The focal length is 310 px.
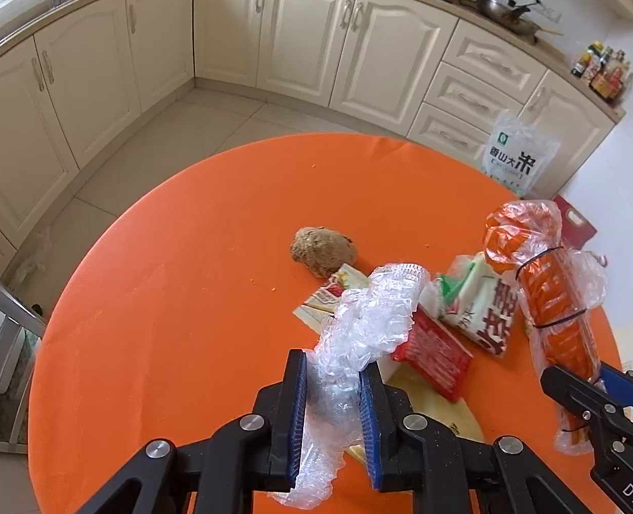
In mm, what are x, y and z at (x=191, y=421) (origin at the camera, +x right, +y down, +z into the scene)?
(-80, 102, 173)

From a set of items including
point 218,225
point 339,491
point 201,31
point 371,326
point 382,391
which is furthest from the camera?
point 201,31

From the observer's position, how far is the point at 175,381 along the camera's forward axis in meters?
0.185

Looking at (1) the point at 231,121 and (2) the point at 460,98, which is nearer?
(2) the point at 460,98

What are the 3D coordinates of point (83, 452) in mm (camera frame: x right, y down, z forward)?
(-160, 127, 143)

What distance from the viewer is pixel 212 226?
253mm

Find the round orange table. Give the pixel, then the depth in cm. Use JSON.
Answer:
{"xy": [166, 313], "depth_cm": 20.8}

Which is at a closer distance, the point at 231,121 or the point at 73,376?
the point at 73,376

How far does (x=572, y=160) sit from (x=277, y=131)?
152.5 centimetres

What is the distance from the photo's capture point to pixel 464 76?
1173 mm

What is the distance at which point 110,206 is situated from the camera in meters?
1.238

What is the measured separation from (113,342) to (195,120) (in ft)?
5.630

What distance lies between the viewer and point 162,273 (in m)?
0.224

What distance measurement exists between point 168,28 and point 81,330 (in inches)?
68.13

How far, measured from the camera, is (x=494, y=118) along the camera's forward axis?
1251 millimetres

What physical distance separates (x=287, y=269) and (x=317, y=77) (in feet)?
5.211

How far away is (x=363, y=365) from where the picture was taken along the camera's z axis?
0.107 m

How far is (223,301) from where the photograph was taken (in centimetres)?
22.1
